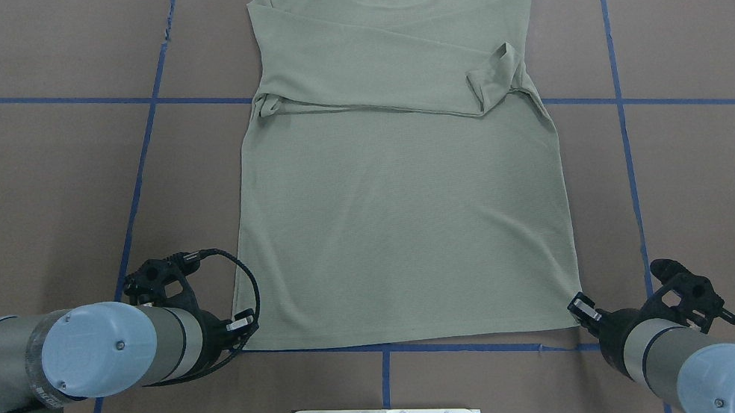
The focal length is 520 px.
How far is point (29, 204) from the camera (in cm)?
82.7
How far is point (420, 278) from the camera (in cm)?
79.1
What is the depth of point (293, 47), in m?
0.924
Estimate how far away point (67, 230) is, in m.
0.816
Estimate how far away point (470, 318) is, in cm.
76.9
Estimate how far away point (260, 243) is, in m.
0.796
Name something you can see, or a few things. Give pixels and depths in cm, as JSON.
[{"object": "olive green long-sleeve shirt", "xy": [435, 203], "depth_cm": 83.5}]
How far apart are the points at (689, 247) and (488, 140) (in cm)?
35.6
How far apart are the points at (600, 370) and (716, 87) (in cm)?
53.4
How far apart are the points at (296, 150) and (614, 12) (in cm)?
63.8
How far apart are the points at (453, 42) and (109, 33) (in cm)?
61.8
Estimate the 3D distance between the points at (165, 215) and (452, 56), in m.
0.546
